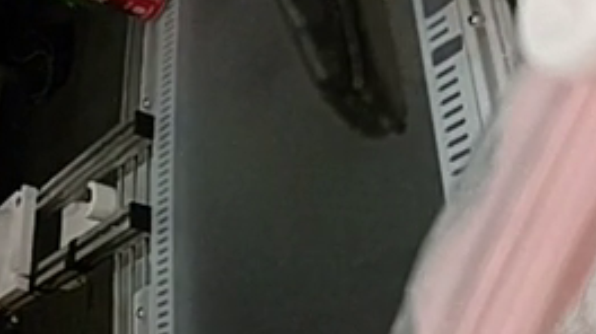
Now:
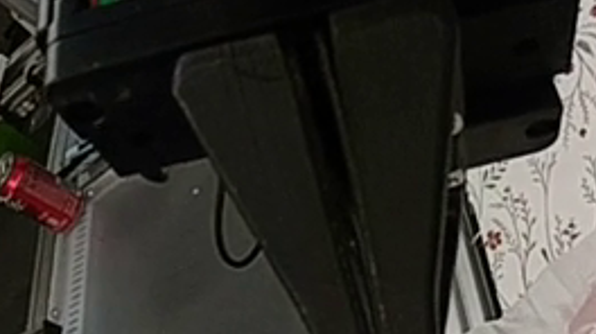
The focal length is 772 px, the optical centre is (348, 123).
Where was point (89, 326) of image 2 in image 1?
[180, 111]
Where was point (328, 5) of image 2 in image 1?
moved
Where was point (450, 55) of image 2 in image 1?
moved
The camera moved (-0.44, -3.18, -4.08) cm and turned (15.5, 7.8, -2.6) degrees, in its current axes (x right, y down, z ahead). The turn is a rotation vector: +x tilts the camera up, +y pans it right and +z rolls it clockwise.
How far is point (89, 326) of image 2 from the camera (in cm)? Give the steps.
In image 1: (180, 111)
Lens distortion: too large to triangulate
Estimated depth ≈ 79.8 cm
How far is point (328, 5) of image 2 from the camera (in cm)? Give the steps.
In image 1: it moved, so can't triangulate
Estimated depth ≈ 12.3 cm
